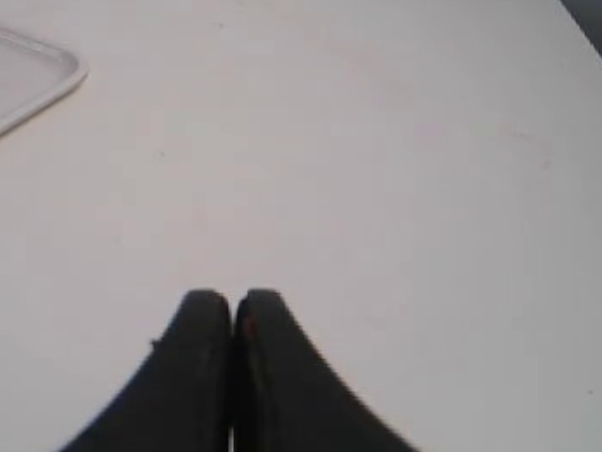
The depth at the spot at pixel (289, 70) is 56.1 cm.
From the lens, the spot at pixel (346, 335) is about 37.5 cm away.
From the camera's viewpoint, the farther of the spot at pixel (566, 445) and the spot at pixel (545, 99) is the spot at pixel (545, 99).
The camera is separated from the spot at pixel (364, 298) by 39.5 cm.
The spot at pixel (229, 68) appears at a camera distance of 55.3 cm.
The z-distance from the camera to the spot at pixel (237, 257) is 40.4 cm.
